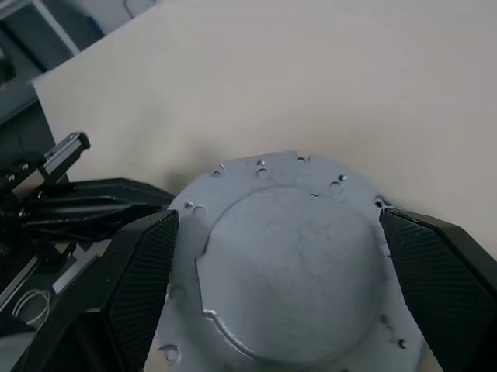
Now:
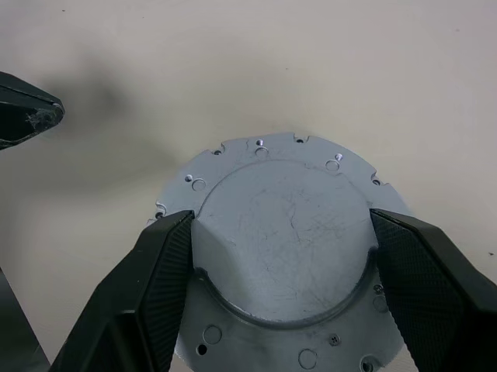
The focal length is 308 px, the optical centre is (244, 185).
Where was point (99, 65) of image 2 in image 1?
[192, 160]
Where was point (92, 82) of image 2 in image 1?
[188, 173]
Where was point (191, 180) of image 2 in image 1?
moved
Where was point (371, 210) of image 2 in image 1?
on the gripper
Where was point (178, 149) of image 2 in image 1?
hidden
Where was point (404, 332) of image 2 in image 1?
on the gripper
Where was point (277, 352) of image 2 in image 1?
out of view
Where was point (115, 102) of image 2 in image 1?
hidden
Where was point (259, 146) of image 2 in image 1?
moved
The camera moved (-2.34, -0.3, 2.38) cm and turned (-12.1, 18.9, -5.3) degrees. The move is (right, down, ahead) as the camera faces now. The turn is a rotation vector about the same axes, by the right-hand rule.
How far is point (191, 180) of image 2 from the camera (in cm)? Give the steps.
Match in image 1: it moved, so can't triangulate
Depth ≈ 10.6 cm
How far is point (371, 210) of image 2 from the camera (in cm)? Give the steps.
Match in image 1: it moves with the camera, so can't triangulate
Depth ≈ 9.5 cm
